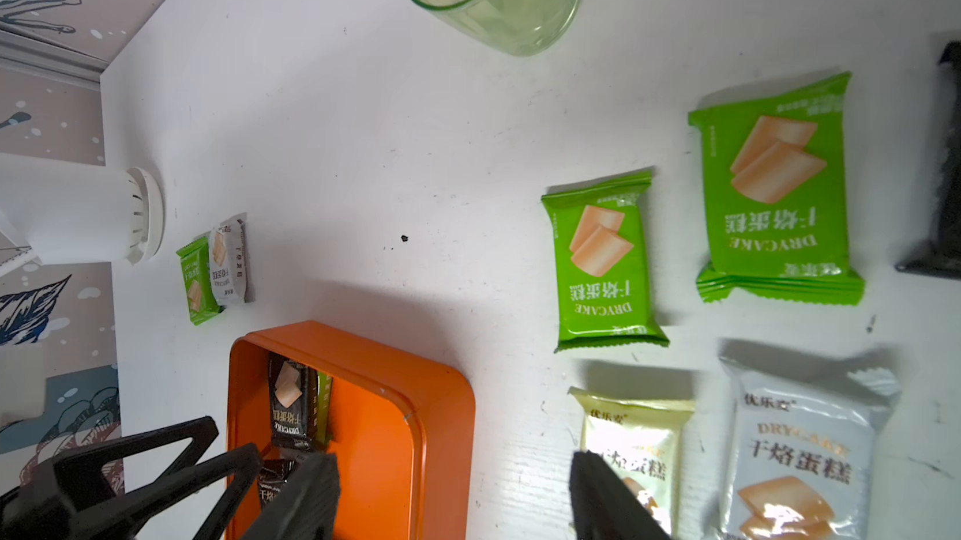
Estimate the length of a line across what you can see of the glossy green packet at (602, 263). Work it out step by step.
True span: about 4.1 cm
Edge pixels: (557, 268), (646, 259)
Span in pixels = sqrt((646 - 557)^2 + (268 - 259)^2) = 89 px
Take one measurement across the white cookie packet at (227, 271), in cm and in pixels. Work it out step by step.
True span: about 8.0 cm
Edge pixels: (226, 220), (229, 305)
Span in pixels = sqrt((229 - 226)^2 + (305 - 220)^2) = 85 px
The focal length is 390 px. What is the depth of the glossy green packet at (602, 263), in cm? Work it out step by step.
Distance from the camera = focal length * true span / span in pixels = 390 * 4.1 / 89 = 18.0 cm
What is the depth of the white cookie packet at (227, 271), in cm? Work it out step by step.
Distance from the camera = focal length * true span / span in pixels = 390 * 8.0 / 85 = 36.7 cm
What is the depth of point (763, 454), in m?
0.157
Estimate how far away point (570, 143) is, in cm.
21.2
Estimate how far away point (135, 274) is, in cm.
54.0
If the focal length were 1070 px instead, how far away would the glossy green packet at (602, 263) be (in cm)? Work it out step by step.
Distance from the camera = focal length * true span / span in pixels = 1070 * 4.1 / 89 = 49.3 cm
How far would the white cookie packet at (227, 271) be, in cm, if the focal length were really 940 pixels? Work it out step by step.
Distance from the camera = focal length * true span / span in pixels = 940 * 8.0 / 85 = 88.5 cm
